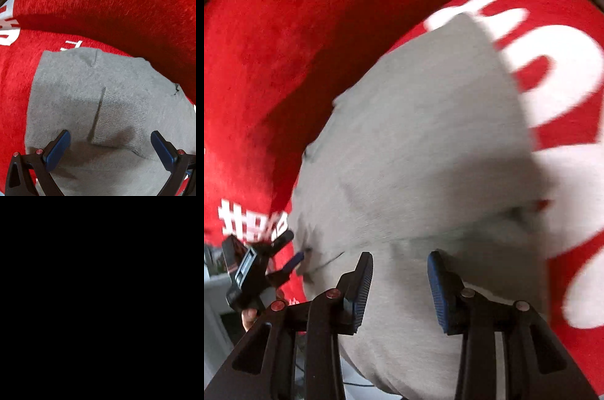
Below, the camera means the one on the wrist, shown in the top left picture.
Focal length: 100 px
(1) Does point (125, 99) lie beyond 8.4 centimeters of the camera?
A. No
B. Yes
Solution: B
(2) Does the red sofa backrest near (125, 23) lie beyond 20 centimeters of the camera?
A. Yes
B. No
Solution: B
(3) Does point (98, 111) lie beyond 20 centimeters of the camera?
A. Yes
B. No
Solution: B
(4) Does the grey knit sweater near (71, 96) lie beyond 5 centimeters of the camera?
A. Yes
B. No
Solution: A
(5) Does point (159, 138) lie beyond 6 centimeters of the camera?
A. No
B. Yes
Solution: B
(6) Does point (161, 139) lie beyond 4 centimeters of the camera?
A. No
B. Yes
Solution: B
